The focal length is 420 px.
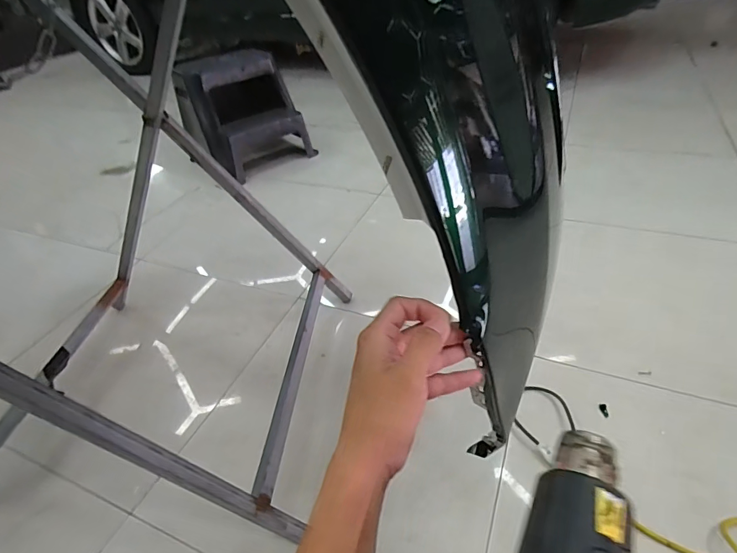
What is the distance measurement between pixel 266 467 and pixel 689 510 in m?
0.692

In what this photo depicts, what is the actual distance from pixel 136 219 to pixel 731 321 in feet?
4.613

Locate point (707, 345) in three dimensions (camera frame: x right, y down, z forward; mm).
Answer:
(770, 156, 960)

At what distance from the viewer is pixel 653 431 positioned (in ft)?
2.585

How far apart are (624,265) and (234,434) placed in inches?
41.77

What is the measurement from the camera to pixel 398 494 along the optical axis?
0.734 metres

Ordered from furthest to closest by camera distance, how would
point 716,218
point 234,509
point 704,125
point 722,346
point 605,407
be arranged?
point 704,125
point 716,218
point 722,346
point 605,407
point 234,509

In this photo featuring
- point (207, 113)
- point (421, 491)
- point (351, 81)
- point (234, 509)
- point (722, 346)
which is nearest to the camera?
point (351, 81)

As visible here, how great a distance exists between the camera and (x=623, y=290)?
108.3cm

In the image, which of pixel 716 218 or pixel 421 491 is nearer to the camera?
pixel 421 491

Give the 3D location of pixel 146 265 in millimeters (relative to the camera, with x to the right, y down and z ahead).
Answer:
(-647, -31, 1233)

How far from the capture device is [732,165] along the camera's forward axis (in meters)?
1.436

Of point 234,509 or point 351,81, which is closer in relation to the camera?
point 351,81

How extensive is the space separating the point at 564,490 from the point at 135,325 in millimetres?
1176

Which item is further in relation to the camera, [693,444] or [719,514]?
[693,444]

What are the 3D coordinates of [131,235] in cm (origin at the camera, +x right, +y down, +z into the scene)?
(-58.7, -10.1, 104.8)

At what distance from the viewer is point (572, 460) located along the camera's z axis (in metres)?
0.263

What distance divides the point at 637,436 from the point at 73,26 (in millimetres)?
1302

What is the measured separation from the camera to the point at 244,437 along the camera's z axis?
95.1 cm

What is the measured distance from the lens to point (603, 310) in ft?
3.490

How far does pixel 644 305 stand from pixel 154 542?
117.6 centimetres

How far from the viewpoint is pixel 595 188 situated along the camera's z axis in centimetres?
135.4

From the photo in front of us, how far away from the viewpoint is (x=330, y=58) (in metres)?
0.250
